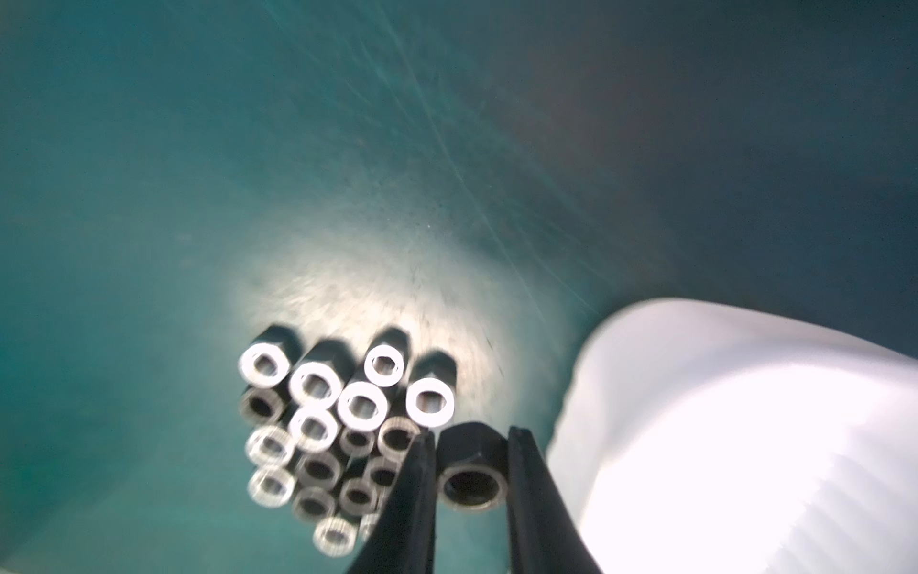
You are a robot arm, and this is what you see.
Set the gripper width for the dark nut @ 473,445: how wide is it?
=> 0.7 inches
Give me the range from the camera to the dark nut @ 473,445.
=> 3.3 inches
